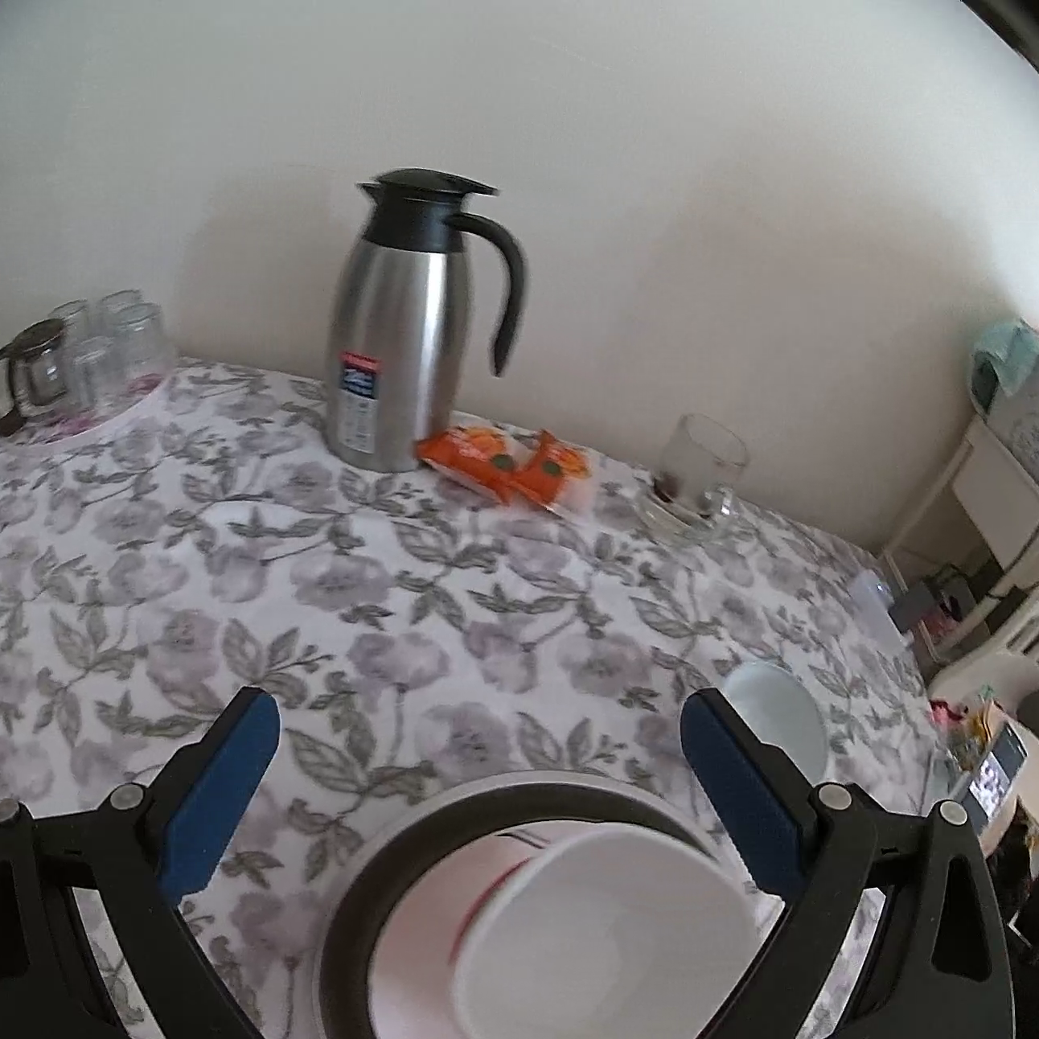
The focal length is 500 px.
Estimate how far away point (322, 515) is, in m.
0.40
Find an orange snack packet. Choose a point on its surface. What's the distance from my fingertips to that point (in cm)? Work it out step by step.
Where the fingertips would meet: at (475, 682), depth ≈ 13.1 cm
Orange snack packet: at (480, 459), depth ≈ 44.8 cm
Forward = object depth - fingertip depth = 44.8 - 13.1 = 31.7 cm
Right of the fingertips ≈ 0.4 cm
Down from the fingertips ≈ -12.1 cm
Straight-line distance = √(forward² + right² + down²) = √(31.7² + 0.4² + (-12.1)²) = 33.9 cm
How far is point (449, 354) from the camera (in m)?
0.41
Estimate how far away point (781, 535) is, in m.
0.54
